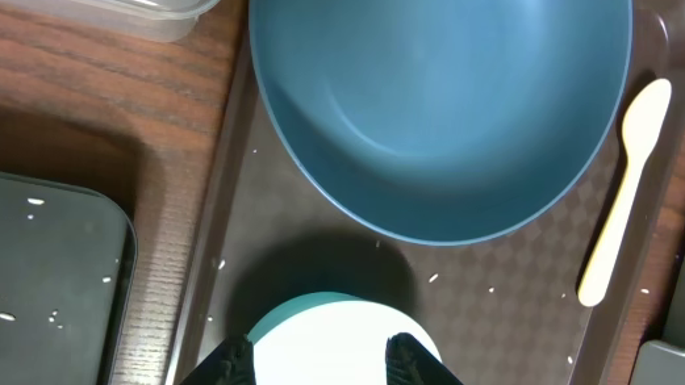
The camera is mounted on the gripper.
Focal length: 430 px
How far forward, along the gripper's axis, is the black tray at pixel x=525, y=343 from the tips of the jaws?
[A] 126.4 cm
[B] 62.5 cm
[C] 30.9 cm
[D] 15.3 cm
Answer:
[D] 15.3 cm
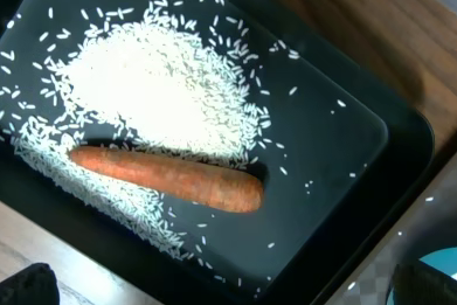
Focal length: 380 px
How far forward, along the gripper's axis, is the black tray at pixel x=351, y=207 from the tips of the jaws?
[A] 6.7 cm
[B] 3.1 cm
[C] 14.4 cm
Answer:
[C] 14.4 cm
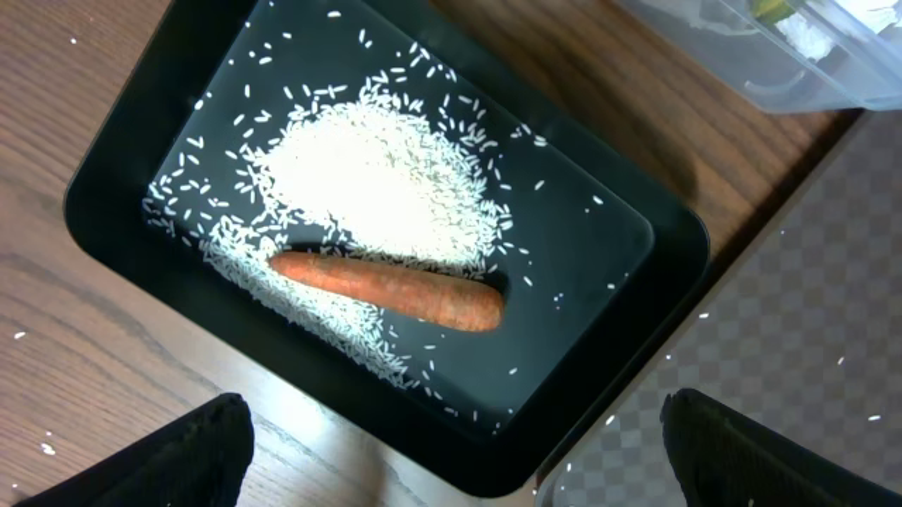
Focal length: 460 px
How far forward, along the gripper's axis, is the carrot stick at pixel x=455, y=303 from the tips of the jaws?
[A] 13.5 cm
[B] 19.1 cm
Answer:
[A] 13.5 cm
